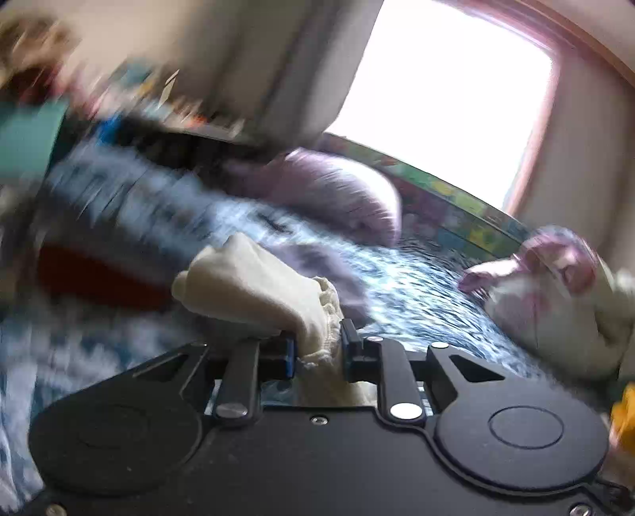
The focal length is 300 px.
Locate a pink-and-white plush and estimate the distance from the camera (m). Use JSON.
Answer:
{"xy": [556, 293], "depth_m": 0.659}

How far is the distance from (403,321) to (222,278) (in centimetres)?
54.0

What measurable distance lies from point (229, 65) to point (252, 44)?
228 mm

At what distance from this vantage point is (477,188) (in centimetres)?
155.7

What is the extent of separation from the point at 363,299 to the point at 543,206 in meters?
1.624

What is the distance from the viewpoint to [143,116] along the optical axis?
943 mm

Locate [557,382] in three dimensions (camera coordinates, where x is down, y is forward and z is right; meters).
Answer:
(0.355, 0.566, 0.665)

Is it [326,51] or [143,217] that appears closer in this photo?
[143,217]

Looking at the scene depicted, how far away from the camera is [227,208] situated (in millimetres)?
867

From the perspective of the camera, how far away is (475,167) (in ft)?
5.036

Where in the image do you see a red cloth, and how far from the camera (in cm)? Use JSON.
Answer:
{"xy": [91, 273], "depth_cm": 27.0}

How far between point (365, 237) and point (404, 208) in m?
0.588

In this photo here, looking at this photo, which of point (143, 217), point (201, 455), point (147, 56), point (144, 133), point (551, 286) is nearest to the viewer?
point (201, 455)

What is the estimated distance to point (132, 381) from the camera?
0.204 ft

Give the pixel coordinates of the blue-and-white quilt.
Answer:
(417,293)

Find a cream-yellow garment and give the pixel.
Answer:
(254, 286)

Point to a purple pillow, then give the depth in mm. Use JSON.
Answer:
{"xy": [341, 190], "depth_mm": 1127}

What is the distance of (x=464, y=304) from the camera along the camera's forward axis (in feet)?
2.984

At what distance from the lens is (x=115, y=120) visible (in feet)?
2.774

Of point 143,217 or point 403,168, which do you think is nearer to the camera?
point 143,217

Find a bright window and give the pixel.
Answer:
(444, 91)

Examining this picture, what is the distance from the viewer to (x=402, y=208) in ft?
5.362

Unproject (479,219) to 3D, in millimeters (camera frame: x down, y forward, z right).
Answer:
(-204, 1482, 896)
